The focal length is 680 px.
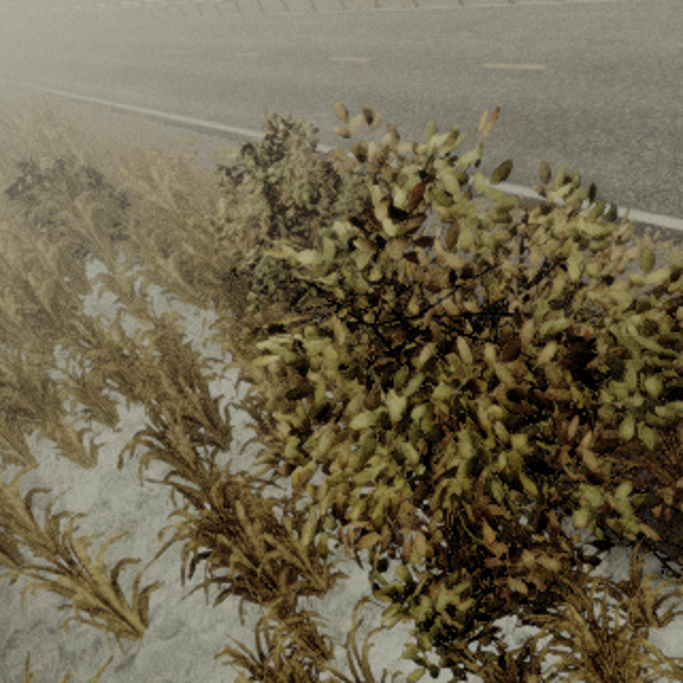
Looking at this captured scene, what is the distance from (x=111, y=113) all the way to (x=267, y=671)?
887 inches

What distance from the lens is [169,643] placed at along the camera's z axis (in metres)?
7.06

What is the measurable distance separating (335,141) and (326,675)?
1070cm

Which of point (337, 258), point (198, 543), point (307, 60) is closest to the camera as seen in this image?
point (337, 258)

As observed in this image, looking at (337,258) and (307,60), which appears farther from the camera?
(307,60)

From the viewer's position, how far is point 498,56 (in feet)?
46.4

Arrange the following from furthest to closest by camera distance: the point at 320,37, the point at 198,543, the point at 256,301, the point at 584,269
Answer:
the point at 320,37 > the point at 256,301 > the point at 198,543 > the point at 584,269

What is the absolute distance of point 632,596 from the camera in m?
4.65

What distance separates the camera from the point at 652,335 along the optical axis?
3.55m

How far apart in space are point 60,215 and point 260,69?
9202 millimetres

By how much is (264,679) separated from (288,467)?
146 centimetres

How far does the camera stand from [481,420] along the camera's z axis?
11.1 ft

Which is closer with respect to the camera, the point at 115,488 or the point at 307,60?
the point at 115,488

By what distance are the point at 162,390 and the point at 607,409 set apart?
5.40 m

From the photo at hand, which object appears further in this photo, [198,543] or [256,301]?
[256,301]

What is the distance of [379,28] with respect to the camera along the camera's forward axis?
19.4 meters

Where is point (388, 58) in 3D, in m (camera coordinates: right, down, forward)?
(1.26, -7.05, 16.80)

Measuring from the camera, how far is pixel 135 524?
28.1 ft

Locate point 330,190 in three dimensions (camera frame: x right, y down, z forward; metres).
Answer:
(-0.08, -1.89, 8.54)

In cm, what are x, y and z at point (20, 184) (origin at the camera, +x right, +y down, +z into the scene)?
(-626, -318, 1467)

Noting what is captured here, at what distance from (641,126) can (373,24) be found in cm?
1251

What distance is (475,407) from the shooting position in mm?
3401
